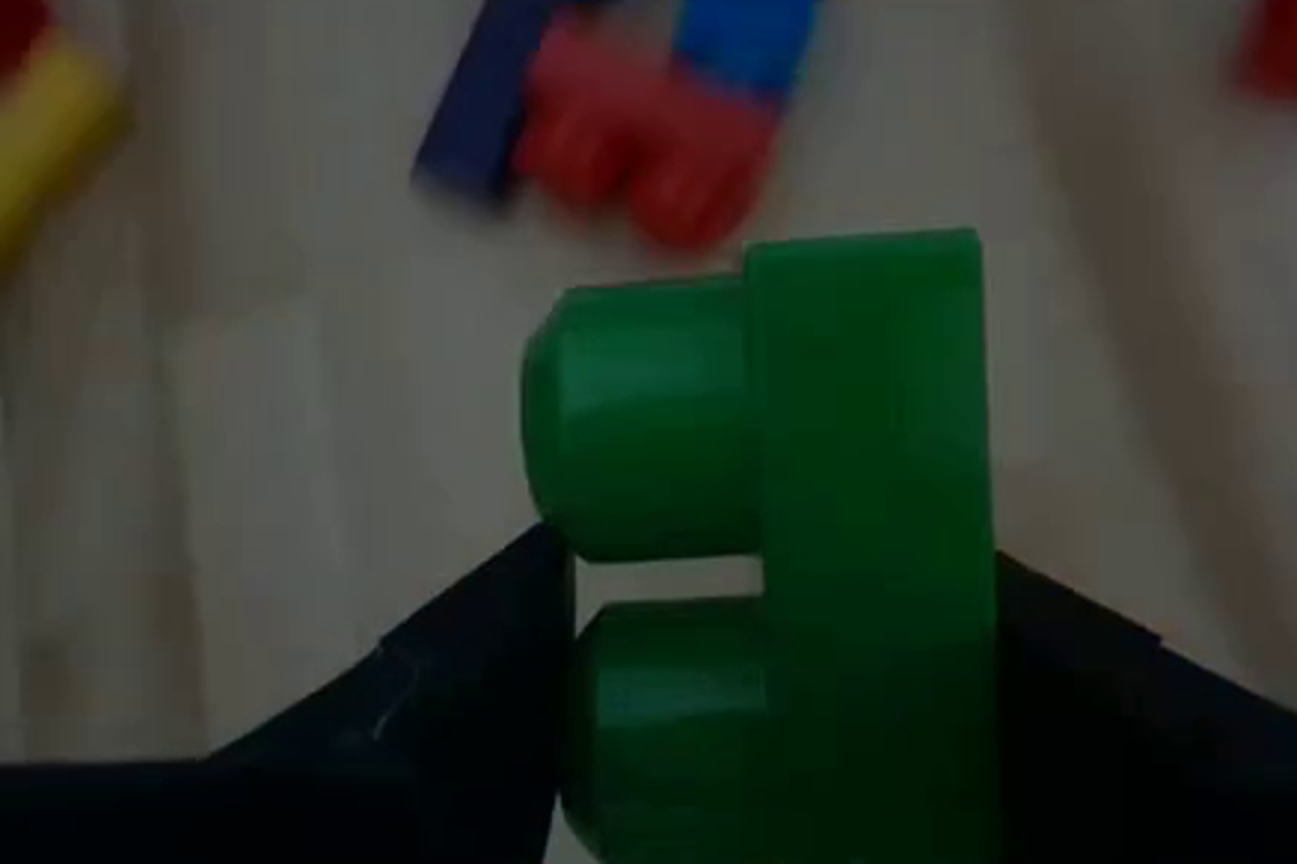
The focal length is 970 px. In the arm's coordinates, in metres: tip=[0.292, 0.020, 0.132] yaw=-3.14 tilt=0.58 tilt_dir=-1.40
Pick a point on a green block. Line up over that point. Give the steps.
Green block: pixel (755, 408)
Where the gripper would land: (749, 566)
Error right in the picture ≈ 0.001 m
Error up in the picture ≈ 0.012 m
Picture right, in the arm's axes = (cos(yaw), sin(yaw)) = (cos(-3.14), sin(-3.14)) = (-1.000, -0.002)
Picture up, in the arm's axes = (-sin(yaw), cos(yaw)) = (0.002, -1.000)
Move = error right × picture right + error up × picture up = 0.001 × (-1.000, -0.002) + 0.012 × (0.002, -1.000) = (-0.001, -0.012) m
Goal = tip + move = (0.292, 0.020) + (-0.001, -0.012) = (0.291, 0.008) m
Distance to move = √((-0.001)² + (-0.012)²) = 0.012 m
Lined up before the move (within 0.02 m)? 0.012 < 0.02, so yes
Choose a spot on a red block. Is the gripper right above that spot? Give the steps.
Red block: pixel (636, 129)
Where the gripper would land: (749, 566)
Error right in the picture ≈ -0.028 m
Error up in the picture ≈ 0.111 m
Picture right, in the arm's axes = (cos(yaw), sin(yaw)) = (cos(-3.14), sin(-3.14)) = (-1.000, -0.002)
Picture up, in the arm's axes = (-sin(yaw), cos(yaw)) = (0.002, -1.000)
Move = error right × picture right + error up × picture up = -0.028 × (-1.000, -0.002) + 0.111 × (0.002, -1.000) = (0.028, -0.111) m
Goal = tip + move = (0.292, 0.020) + (0.028, -0.111) = (0.320, -0.091) m
Distance to move = √(0.028² + (-0.111)²) = 0.114 m
Lined up (within 0.02 m)? 0.114 ≥ 0.02, so no
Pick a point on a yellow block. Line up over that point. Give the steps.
Yellow block: pixel (48, 123)
Where the gripper would land: (749, 566)
Error right in the picture ≈ -0.195 m
Error up in the picture ≈ 0.126 m
Picture right, in the arm's axes = (cos(yaw), sin(yaw)) = (cos(-3.14), sin(-3.14)) = (-1.000, -0.002)
Picture up, in the arm's axes = (-sin(yaw), cos(yaw)) = (0.002, -1.000)
Move = error right × picture right + error up × picture up = -0.195 × (-1.000, -0.002) + 0.126 × (0.002, -1.000) = (0.195, -0.126) m
Goal = tip + move = (0.292, 0.020) + (0.195, -0.126) = (0.487, -0.106) m
Distance to move = √(0.195² + (-0.126)²) = 0.232 m
Lined up before the move (within 0.02 m)? 0.232 ≥ 0.02, so no
